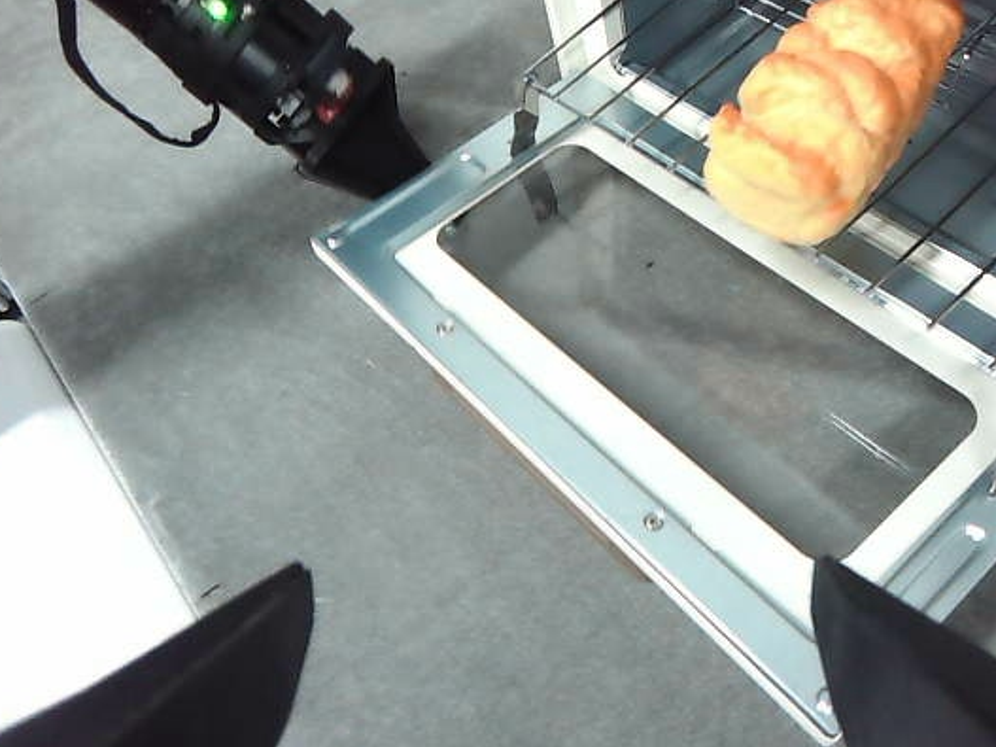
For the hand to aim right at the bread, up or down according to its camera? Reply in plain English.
To be aimed dead at the bread, I should move in my camera view up.

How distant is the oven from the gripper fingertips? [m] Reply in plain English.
The distance separating the oven from the fingertips is 0.251 metres.

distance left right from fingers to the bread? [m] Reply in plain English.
Compared with the fingertips, the bread sits off to the side by 0.086 metres to the right.

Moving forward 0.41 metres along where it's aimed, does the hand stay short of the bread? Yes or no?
No.

